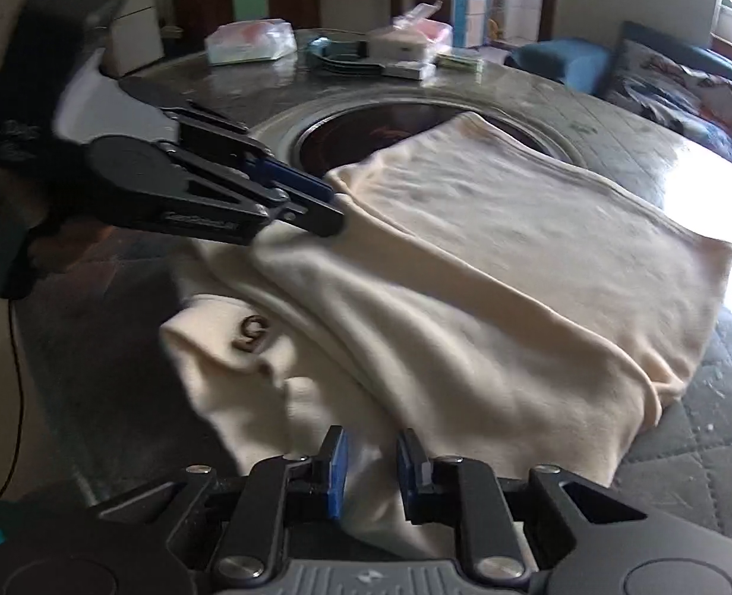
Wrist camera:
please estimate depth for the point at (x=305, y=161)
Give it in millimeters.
Estimated at 347 mm.
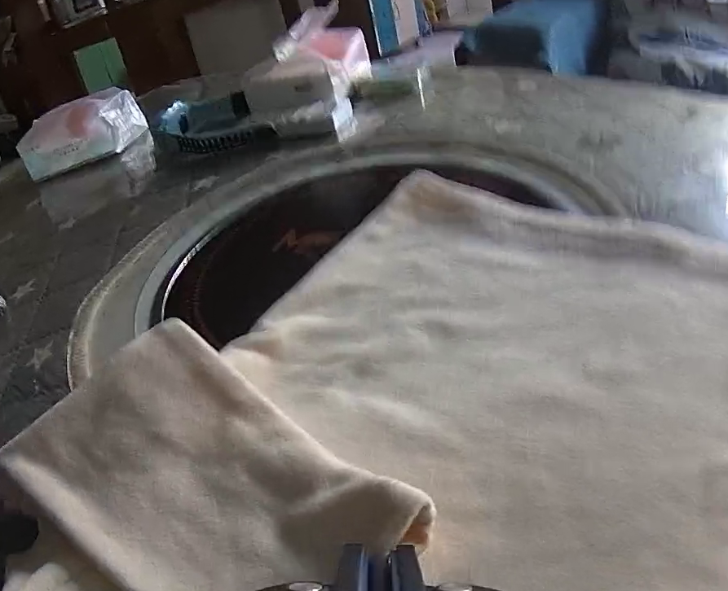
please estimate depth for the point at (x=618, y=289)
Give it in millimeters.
Estimated at 246 mm.
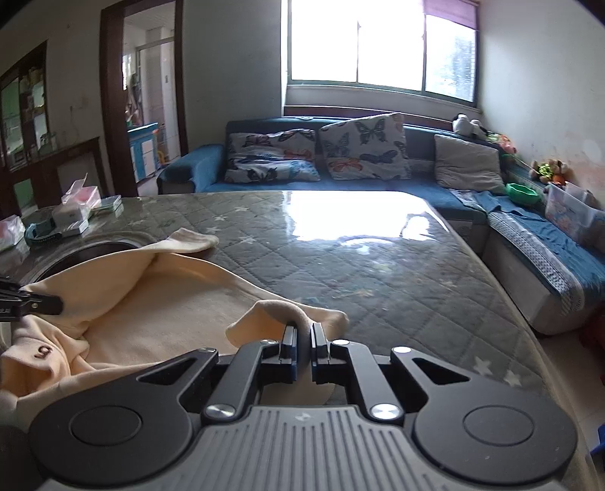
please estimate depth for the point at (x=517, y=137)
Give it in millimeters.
Estimated at 1653 mm.
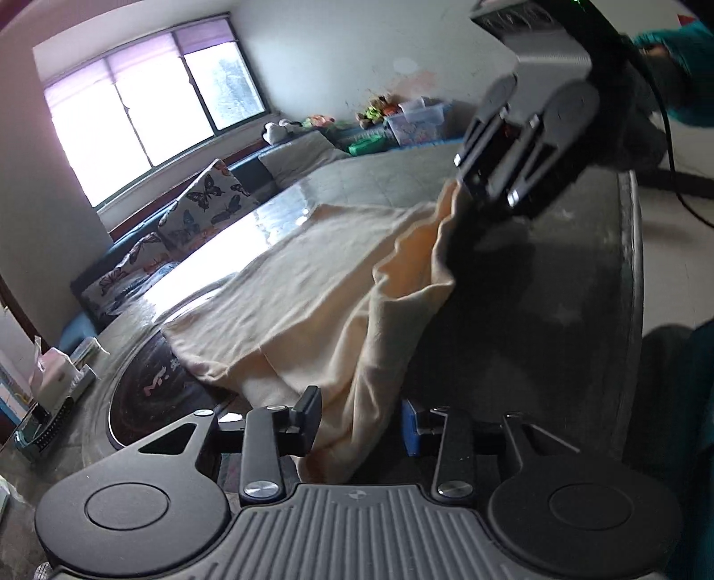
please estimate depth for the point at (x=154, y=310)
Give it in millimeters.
Estimated at 420 mm.
